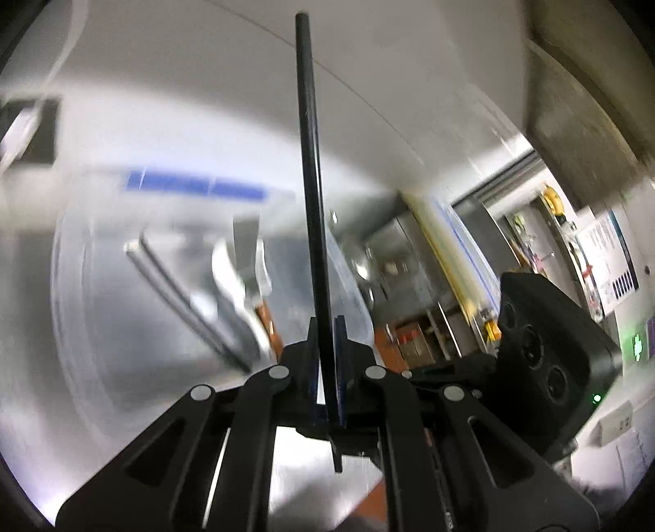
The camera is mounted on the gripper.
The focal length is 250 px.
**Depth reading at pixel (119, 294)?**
I'd say 25.2 cm.

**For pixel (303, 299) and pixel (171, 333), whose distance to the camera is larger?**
Probably pixel (303, 299).

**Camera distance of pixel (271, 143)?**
Maybe 30.2 cm.

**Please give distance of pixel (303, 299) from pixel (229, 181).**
Estimated: 27.8 cm.

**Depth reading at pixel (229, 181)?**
32.7 cm or so.

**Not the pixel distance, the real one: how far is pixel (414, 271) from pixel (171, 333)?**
Around 52.0 cm.

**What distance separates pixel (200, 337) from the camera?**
It's about 31.9 cm away.

